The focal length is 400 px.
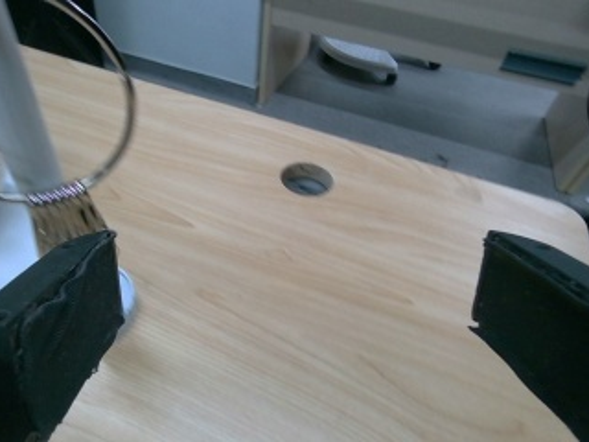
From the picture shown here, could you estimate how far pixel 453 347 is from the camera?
0.272m

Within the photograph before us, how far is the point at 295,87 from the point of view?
1.749m

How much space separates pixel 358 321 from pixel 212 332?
3.85 inches

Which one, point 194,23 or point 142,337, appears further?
point 194,23

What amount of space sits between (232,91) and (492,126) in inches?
42.29

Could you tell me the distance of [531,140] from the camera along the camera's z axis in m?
1.663

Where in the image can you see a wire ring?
(107, 102)

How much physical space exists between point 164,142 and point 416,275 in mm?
267

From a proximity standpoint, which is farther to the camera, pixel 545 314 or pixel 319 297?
pixel 319 297

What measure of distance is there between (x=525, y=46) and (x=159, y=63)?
132.3 centimetres

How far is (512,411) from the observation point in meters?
0.247

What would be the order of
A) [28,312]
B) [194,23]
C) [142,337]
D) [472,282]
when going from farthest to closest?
[194,23] → [472,282] → [142,337] → [28,312]

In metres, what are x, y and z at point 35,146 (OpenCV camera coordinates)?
(-0.107, -0.031, 0.156)

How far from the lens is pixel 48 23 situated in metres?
1.329

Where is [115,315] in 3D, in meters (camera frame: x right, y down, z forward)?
(-0.040, 0.021, 0.086)

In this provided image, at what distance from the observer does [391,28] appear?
4.270 ft

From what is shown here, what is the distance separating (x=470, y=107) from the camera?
5.900 ft

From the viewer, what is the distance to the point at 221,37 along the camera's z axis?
1.488 m
